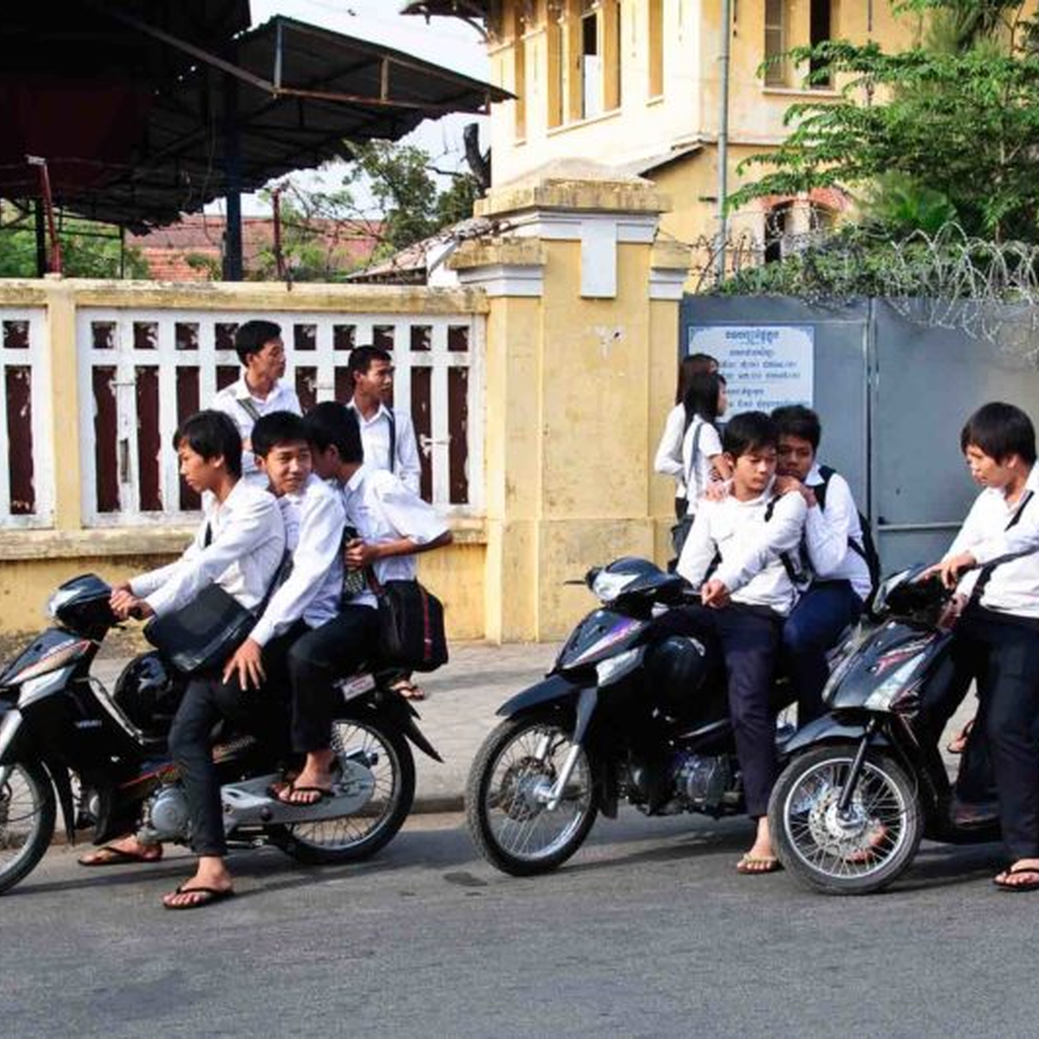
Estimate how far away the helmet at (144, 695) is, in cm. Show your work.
Endpoints: (122, 668), (173, 719)
True span ≈ 24.2 cm
Apparent span = √((173 − 122)² + (719 − 668)²) = 72 px
Focal length ≈ 1780 px
Depth = focal length × true span ÷ apparent span = 1780 × 24.2 ÷ 72 = 598.3 cm
